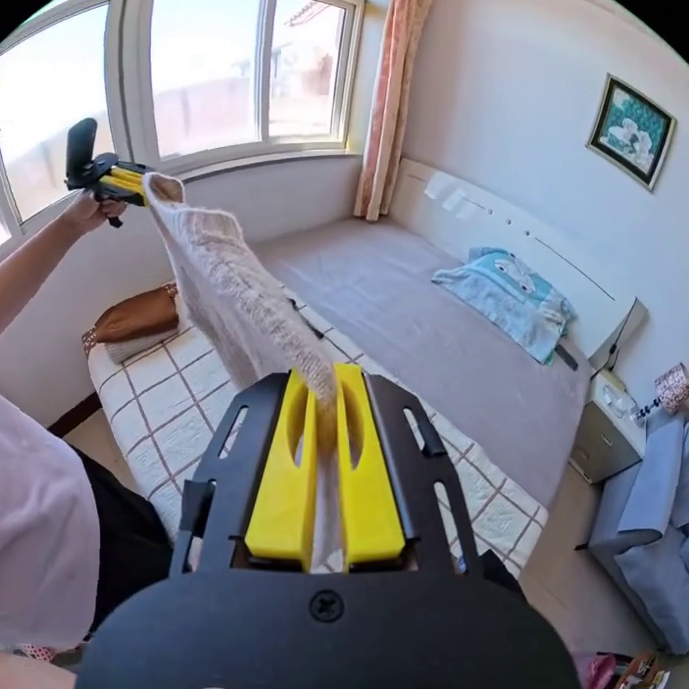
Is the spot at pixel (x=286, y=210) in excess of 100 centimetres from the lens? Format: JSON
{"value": true}

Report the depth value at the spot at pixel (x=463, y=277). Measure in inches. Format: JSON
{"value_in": 61.5}

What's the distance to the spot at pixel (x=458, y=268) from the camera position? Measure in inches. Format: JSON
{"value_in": 69.8}

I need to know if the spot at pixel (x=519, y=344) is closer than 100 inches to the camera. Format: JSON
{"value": true}

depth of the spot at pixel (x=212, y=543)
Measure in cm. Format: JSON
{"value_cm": 4.9}

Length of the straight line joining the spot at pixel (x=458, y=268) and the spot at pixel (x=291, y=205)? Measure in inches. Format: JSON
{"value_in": 46.2}

